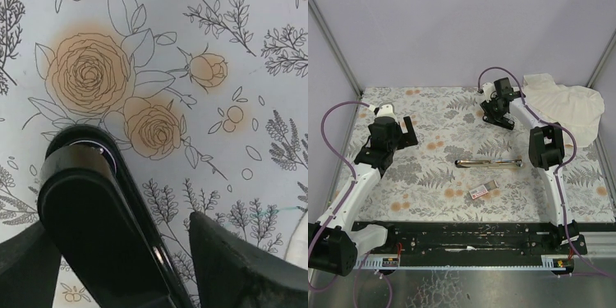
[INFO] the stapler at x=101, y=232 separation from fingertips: 4.2 cm
